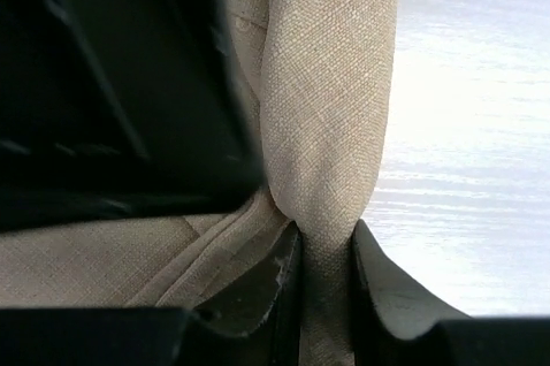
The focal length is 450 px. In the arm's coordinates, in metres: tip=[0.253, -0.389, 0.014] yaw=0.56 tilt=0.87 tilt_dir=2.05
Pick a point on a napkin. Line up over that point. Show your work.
Napkin: at (329, 69)
Where the gripper would land: (324, 230)
Error right in the picture ≈ 0.001 m
Error up in the picture ≈ 0.048 m
Picture right, in the arm's axes = (cos(yaw), sin(yaw)) = (cos(0.56), sin(0.56)) = (0.847, 0.531)
Picture up, in the arm's axes = (-sin(yaw), cos(yaw)) = (-0.531, 0.847)
Move = error right · picture right + error up · picture up = 0.001 · (0.847, 0.531) + 0.048 · (-0.531, 0.847) = (-0.025, 0.041) m
Goal = tip + move = (0.253, -0.389) + (-0.025, 0.041) = (0.228, -0.348) m
Distance to move = √((-0.025)² + 0.041²) = 0.048 m
Already lined up (within 0.02 m)? 0.048 ≥ 0.02, so no
